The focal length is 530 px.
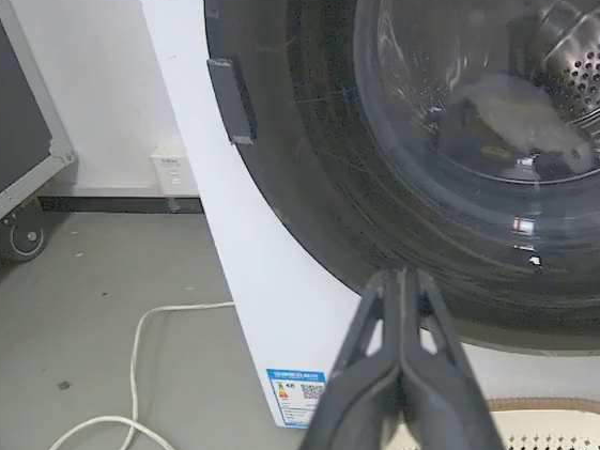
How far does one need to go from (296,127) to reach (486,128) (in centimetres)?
15.6

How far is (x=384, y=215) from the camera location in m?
0.427

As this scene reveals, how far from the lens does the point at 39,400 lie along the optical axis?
861 millimetres

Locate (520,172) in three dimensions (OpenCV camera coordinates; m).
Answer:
(0.189, -0.046, 0.427)

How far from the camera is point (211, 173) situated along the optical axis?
47.5 cm

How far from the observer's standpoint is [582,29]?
1.167 ft

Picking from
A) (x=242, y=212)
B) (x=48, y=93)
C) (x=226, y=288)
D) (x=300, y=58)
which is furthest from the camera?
(x=48, y=93)

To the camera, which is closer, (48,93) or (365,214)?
(365,214)

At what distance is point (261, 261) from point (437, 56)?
0.819ft

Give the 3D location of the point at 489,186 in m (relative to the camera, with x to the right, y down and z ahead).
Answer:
(0.164, -0.034, 0.439)

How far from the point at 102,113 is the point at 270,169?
0.872 m

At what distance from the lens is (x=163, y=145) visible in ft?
3.888

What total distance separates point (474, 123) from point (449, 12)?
3.58 inches

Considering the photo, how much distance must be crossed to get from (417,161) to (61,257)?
0.986 meters

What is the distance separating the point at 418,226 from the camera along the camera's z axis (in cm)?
43.1

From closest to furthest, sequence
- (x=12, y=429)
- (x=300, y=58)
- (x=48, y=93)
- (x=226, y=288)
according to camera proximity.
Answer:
1. (x=300, y=58)
2. (x=12, y=429)
3. (x=226, y=288)
4. (x=48, y=93)

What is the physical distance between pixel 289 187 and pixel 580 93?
0.793ft

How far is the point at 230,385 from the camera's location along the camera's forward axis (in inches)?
31.27

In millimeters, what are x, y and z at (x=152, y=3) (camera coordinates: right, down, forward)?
(-103, -158, 407)

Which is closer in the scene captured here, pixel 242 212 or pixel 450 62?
pixel 450 62

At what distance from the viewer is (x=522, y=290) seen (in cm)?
40.7

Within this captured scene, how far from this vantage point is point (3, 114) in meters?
1.095

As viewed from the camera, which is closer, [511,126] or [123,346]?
[511,126]
